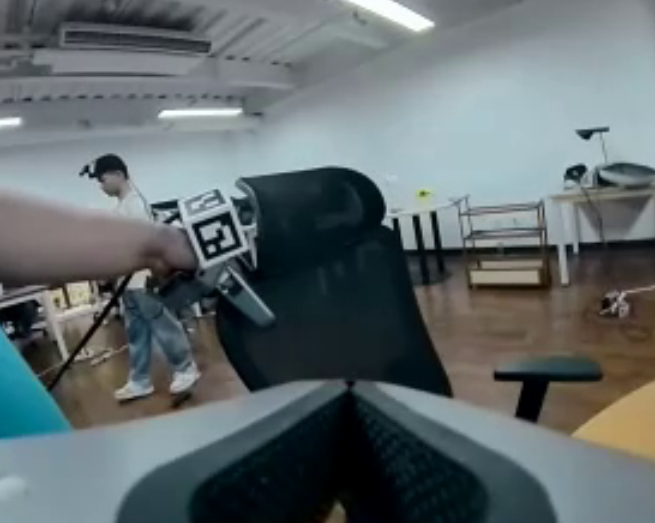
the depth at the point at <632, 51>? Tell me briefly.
The point at <632, 51> has a depth from the camera of 2.40m.
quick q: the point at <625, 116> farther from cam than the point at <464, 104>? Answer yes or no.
No
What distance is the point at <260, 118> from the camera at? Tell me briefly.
The point at <260, 118> sits 5.38m from the camera.
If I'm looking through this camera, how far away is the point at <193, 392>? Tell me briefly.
The point at <193, 392> lies at roughly 2.42m from the camera.
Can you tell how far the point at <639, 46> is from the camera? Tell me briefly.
Seen from the camera, the point at <639, 46> lies at a depth of 2.34m.
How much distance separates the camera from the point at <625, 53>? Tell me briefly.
From the viewpoint of this photo, the point at <625, 53> is 2.45m away.
